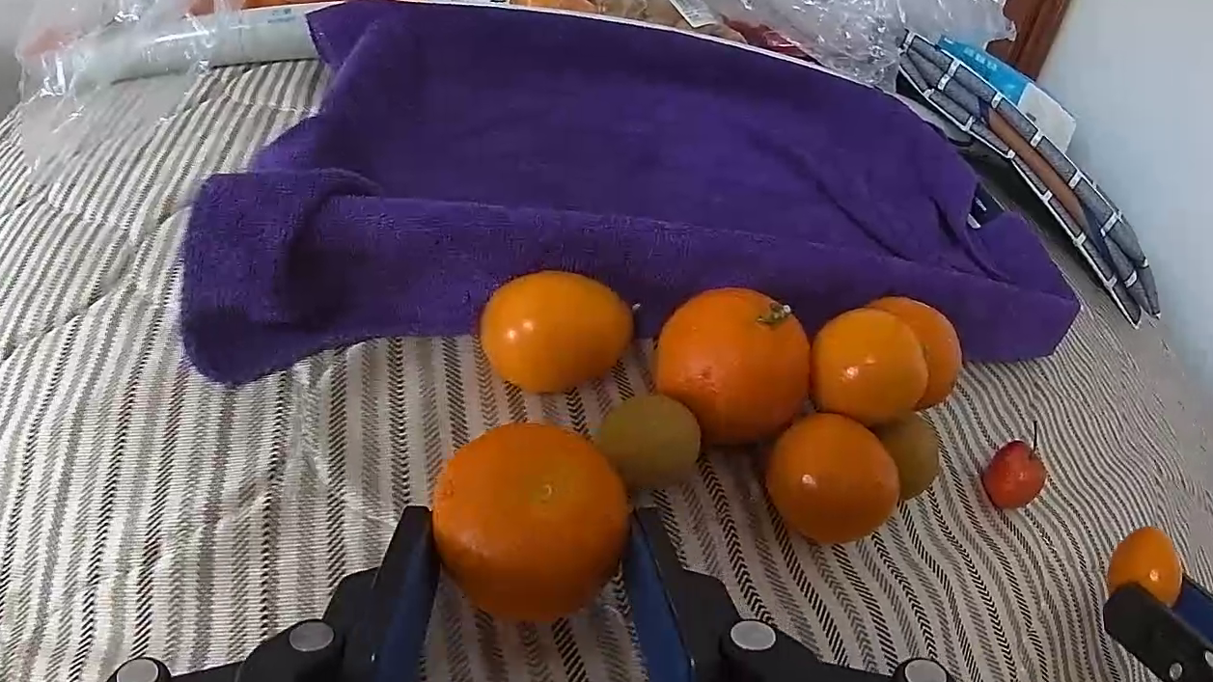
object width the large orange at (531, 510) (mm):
37
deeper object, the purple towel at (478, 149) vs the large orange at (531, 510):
purple towel
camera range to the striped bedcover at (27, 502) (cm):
11.1
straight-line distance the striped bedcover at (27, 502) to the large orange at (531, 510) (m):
0.132
